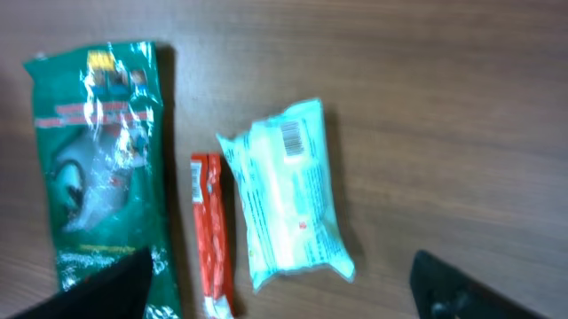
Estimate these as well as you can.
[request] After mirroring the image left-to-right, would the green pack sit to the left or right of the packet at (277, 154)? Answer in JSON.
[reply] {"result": "right"}
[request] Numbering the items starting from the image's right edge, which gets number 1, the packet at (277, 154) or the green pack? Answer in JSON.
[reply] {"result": "the packet"}
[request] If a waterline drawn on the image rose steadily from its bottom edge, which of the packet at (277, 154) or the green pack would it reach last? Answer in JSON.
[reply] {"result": "the green pack"}
